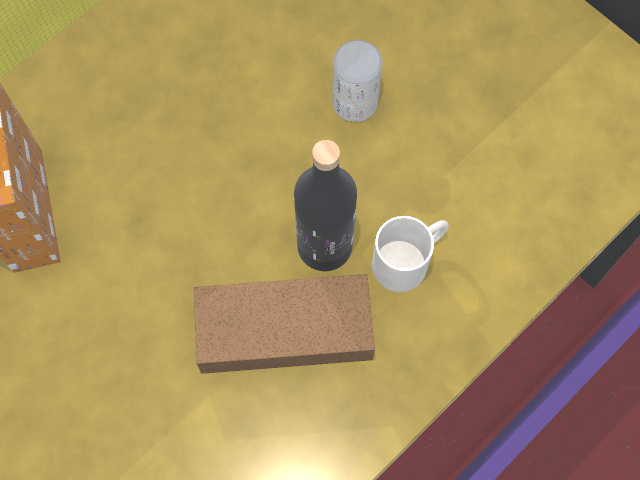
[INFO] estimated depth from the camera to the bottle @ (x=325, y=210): 1.2 m
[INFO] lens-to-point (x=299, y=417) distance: 1.3 m
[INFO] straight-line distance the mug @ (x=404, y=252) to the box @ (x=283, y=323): 0.2 m
